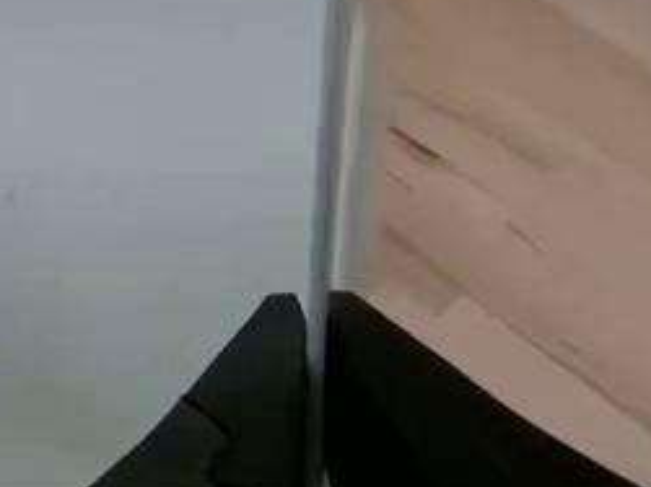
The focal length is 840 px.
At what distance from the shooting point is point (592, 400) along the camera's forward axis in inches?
14.45

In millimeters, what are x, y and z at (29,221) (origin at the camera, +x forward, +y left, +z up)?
(271, 99, 7)

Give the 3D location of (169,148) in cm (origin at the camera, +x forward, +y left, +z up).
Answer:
(26.4, 5.0, 3.0)

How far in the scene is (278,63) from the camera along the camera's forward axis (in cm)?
25.8

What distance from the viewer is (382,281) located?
390 mm

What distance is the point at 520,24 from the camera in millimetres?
279

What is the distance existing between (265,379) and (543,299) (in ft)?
0.926

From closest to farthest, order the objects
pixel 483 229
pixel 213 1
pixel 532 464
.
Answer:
pixel 532 464
pixel 213 1
pixel 483 229

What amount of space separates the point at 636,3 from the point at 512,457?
0.731 ft

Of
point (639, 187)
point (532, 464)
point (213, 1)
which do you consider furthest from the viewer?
point (639, 187)

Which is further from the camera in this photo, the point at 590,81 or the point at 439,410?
the point at 590,81

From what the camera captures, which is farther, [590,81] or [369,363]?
[590,81]

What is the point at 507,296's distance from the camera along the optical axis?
356 mm

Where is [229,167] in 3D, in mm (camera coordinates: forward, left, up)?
(263, 31, 24)

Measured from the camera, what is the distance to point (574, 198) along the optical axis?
0.310 metres

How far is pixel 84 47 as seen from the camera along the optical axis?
0.260 meters

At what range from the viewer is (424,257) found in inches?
14.48

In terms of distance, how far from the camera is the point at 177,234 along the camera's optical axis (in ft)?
0.876

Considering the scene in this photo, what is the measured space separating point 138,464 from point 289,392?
0.018 meters

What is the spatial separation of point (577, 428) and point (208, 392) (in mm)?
333

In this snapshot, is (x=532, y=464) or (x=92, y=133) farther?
(x=92, y=133)

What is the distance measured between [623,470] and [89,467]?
9.15 inches

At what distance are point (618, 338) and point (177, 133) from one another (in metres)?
0.190
